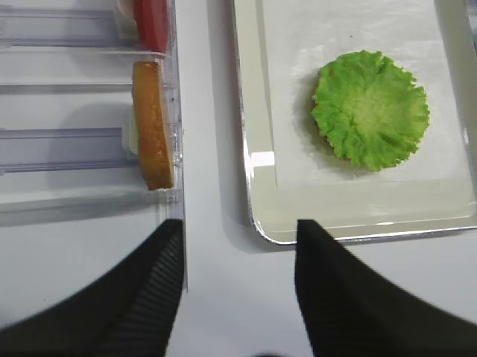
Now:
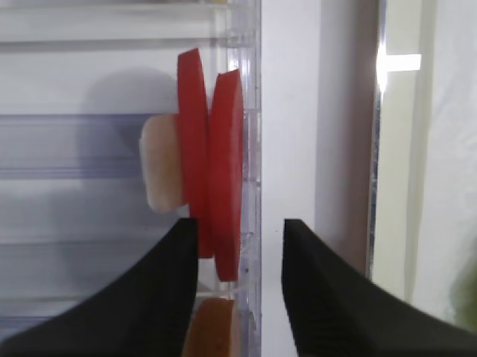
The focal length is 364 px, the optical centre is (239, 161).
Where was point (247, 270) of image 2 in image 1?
[173, 101]
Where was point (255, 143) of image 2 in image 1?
[174, 29]
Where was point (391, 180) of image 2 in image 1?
[251, 49]
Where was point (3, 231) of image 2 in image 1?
[15, 77]
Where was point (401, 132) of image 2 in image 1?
[252, 25]
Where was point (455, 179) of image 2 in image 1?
[284, 49]
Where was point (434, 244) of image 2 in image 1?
[279, 83]
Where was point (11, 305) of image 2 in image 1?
[13, 125]
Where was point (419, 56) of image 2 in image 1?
out of view
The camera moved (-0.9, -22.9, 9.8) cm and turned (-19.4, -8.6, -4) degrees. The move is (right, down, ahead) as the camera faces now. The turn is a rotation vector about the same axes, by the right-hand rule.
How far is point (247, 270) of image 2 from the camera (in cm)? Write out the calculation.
Same point in image 1: (173, 101)
Lens distortion: small
Without the rotation = (173, 101) rotated by (19.4, 8.6, 4) degrees = (234, -40)
Shift in y = -40 - 270 = -310 px
Pixels from centre = -40 - 161 = -201 px
Depth = (focal length × move down - pixels from centre × move ahead) / shift = (364 × (-22.9) - (-201) × 9.8) / (-310) = (-8335.6 - (-1969.8)) / (-310) = -6365.8 / (-310) = 20.5 cm
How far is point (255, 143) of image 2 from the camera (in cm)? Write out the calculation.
Same point in image 1: (174, 29)
Lens distortion: small
Without the rotation = (174, 29) rotated by (19.4, 8.6, 4) degrees = (238, -137)
Shift in y = -137 - 143 = -280 px
Pixels from centre = -137 - 161 = -298 px
Depth = (focal length × move down - pixels from centre × move ahead) / shift = (364 × (-22.9) - (-298) × 9.8) / (-280) = (-8335.6 - (-2920.4)) / (-280) = -5415.2 / (-280) = 19.3 cm
